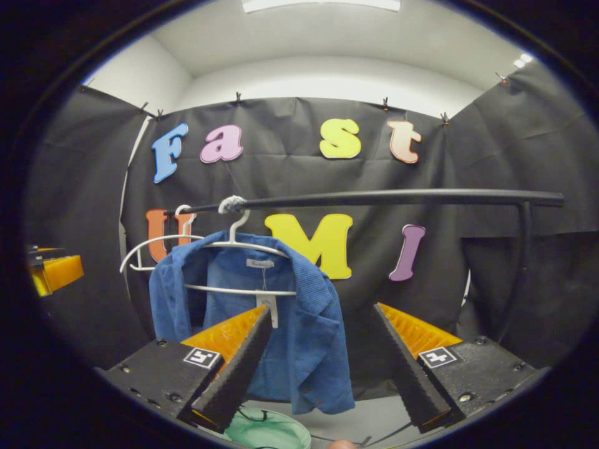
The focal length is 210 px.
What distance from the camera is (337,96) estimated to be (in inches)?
37.06

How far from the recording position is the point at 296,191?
31.01 inches

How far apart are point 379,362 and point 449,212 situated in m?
1.002

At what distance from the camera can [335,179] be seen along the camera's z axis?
79.8 centimetres

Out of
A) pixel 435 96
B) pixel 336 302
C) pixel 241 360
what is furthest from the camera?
pixel 435 96

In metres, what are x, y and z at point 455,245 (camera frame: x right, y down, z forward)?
(0.767, 0.114, 0.761)

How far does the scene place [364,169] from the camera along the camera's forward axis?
31.81 inches

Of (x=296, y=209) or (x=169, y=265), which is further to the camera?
(x=296, y=209)

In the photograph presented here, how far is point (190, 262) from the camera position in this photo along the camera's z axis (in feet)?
0.999

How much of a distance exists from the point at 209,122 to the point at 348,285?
1053 millimetres

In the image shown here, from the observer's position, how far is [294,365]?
0.285 m

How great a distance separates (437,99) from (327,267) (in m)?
1.589

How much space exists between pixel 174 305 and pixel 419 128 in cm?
129.4

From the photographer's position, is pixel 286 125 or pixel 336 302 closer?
pixel 336 302

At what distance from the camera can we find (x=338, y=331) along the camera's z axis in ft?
1.012

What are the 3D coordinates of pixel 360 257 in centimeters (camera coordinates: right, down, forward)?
(24.2, 14.9, 76.3)

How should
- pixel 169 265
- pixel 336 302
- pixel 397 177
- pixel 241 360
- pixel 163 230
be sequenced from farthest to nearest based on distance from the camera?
pixel 397 177, pixel 163 230, pixel 336 302, pixel 169 265, pixel 241 360

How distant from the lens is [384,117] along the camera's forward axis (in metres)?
0.841

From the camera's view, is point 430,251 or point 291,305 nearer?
point 291,305

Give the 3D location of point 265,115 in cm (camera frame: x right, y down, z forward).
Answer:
(-17.8, -59.5, 81.8)

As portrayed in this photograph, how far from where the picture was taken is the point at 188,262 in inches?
11.77

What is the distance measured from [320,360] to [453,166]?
115.4cm

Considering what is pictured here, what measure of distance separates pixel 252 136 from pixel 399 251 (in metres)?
0.864
